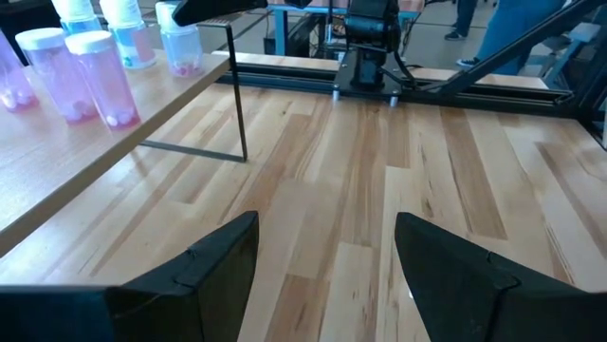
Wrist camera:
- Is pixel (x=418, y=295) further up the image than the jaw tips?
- No.
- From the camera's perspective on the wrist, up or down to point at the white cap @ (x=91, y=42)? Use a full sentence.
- In the camera picture, the vertical way to aim at the white cap @ (x=91, y=42) is up.
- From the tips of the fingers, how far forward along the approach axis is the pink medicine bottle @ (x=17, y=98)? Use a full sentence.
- Along the tool axis, the pink medicine bottle @ (x=17, y=98) sits beyond the tool tip by 150 millimeters.
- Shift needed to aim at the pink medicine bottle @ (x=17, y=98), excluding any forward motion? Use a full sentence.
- Lining the jaws up with the pink medicine bottle @ (x=17, y=98) requires a translation of 240 millimeters to the left and 29 millimeters up.
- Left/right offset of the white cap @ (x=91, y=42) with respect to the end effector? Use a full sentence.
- For the fingers to line up with the white cap @ (x=91, y=42), the hand should shift 141 millimeters to the left.
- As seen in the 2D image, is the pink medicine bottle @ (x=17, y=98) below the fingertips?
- No.
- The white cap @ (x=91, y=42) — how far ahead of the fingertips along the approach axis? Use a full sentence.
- Along the gripper's pointing direction, the white cap @ (x=91, y=42) lies ahead of the fingertips by 105 millimeters.
